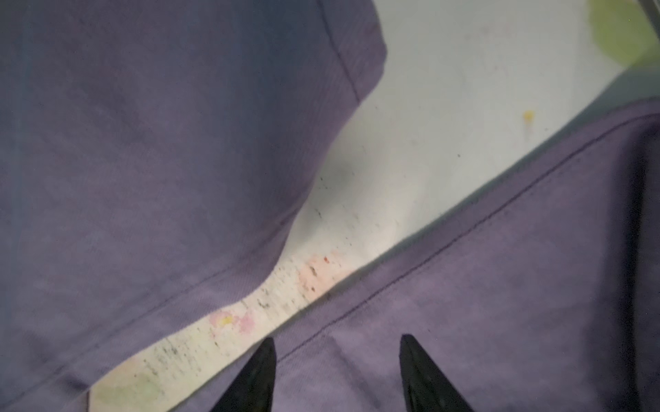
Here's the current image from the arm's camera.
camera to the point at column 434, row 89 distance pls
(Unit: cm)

10.4 centimetres or so.

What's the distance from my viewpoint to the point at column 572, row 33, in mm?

96 millimetres from the camera.

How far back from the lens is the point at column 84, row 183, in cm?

I'd estimate 10.7 centimetres.

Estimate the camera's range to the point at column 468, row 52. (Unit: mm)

The point at column 468, row 52 sits about 100 millimetres away.

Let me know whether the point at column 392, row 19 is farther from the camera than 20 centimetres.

No

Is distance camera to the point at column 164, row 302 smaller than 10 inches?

Yes

